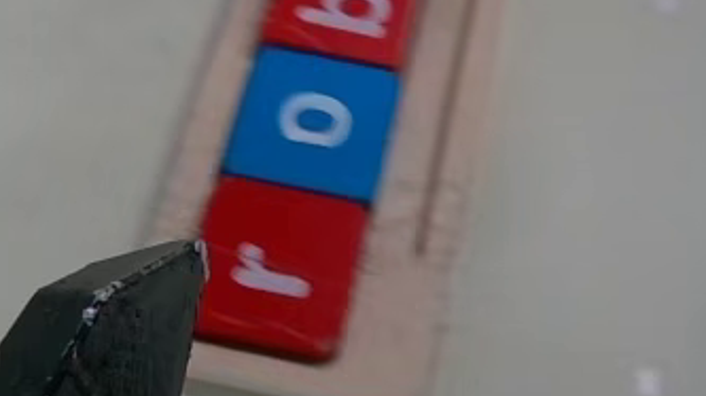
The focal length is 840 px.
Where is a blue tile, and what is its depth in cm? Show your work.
Position in the image: (314, 113)
Opposite edges: (238, 106), (387, 138)
Apparent size = sqrt((387 - 238)**2 + (138 - 106)**2) = 152 px
Real size ~ 3.1 cm
Depth = focal length * real size / apparent size = 840 * 3.1 / 152 = 17.1 cm
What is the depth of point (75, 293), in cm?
7.5
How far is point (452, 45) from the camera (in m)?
0.19
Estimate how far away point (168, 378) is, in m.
0.09
